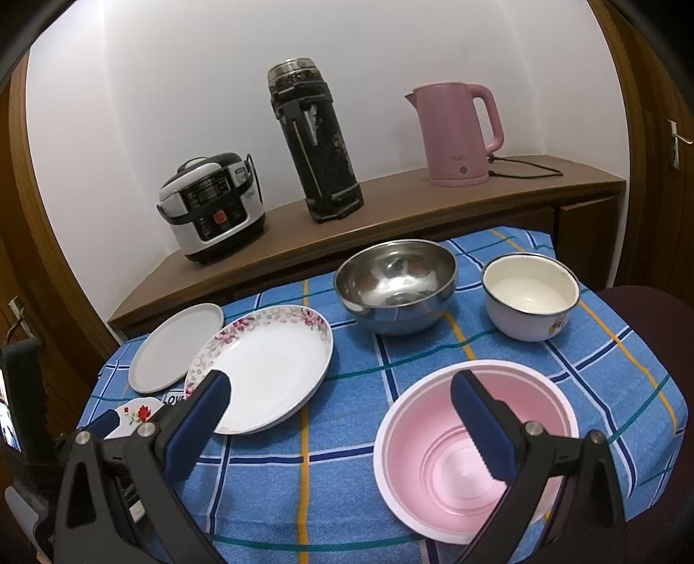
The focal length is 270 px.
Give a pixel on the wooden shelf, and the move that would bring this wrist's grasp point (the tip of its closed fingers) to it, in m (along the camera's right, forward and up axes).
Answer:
[391, 204], offset (0.099, 0.350, 0.214)

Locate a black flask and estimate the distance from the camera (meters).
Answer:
(315, 141), 0.402 meters

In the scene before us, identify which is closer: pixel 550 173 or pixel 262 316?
pixel 262 316

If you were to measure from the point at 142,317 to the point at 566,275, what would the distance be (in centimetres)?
71.6

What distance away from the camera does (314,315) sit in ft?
0.950

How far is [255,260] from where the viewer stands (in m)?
0.432

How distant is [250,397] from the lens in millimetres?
245

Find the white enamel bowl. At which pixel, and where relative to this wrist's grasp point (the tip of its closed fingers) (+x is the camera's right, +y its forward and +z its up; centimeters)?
(531, 297), offset (20.7, 10.2, 3.6)

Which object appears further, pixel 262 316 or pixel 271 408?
pixel 262 316

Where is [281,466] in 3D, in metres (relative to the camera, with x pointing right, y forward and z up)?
(-0.046, 0.178, -0.136)

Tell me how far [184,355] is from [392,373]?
297 mm

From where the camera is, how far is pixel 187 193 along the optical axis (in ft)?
1.358

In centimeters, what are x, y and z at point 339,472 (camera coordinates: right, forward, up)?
(0.1, 16.5, -12.9)

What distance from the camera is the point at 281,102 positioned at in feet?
1.193

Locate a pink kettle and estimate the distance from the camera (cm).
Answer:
[456, 134], 42.6 cm

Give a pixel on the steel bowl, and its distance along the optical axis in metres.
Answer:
[395,286], 0.304 metres

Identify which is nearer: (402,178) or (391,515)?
(391,515)

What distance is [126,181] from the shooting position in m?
0.583

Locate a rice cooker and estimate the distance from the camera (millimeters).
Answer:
(213, 208), 444 millimeters

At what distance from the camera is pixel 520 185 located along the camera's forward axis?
16.29 inches

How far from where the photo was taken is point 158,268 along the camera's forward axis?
2.245 feet

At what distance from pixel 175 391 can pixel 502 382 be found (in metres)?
0.351

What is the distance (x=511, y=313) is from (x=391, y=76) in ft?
2.474
